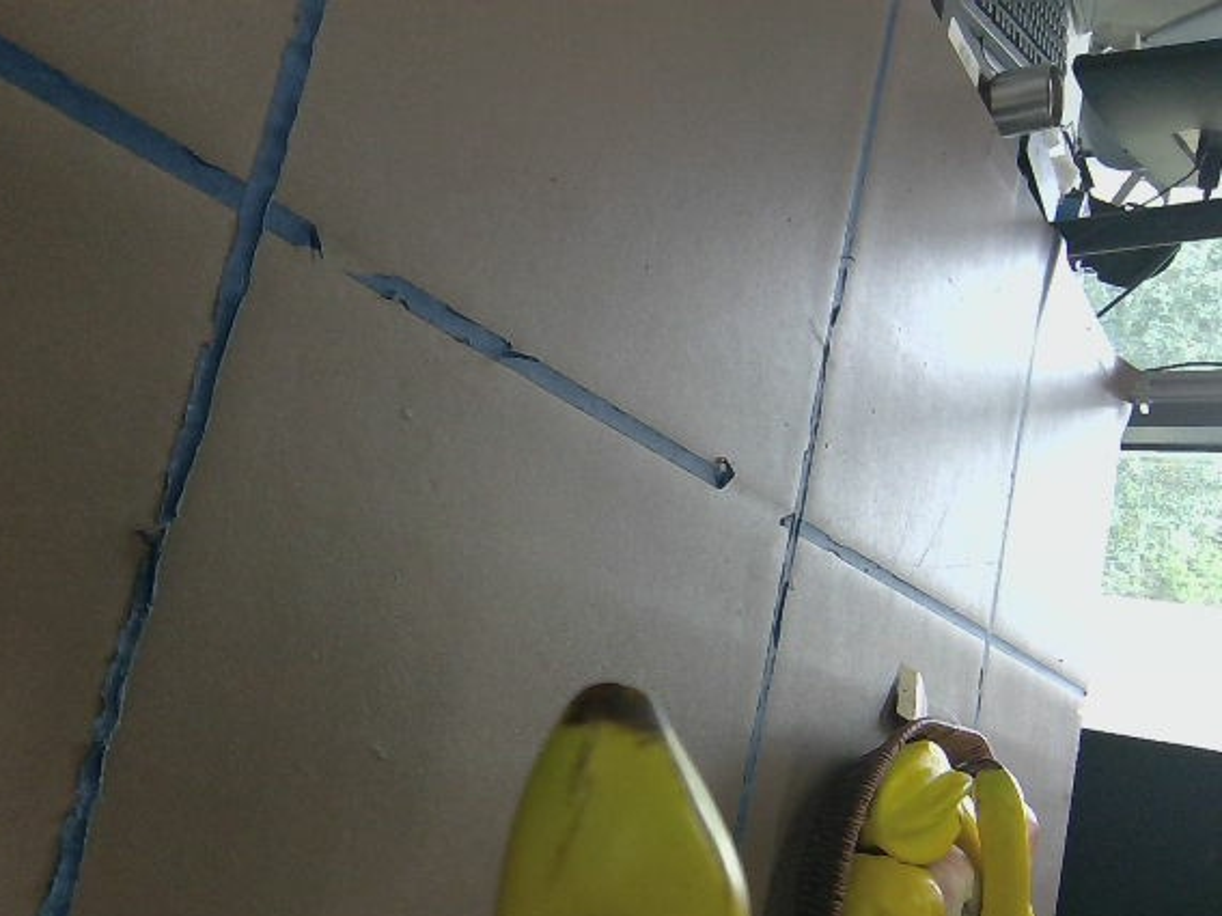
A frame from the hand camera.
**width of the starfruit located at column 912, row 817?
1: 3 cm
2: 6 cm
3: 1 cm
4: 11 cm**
2

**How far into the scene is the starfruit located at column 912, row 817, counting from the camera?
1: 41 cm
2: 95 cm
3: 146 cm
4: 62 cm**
4

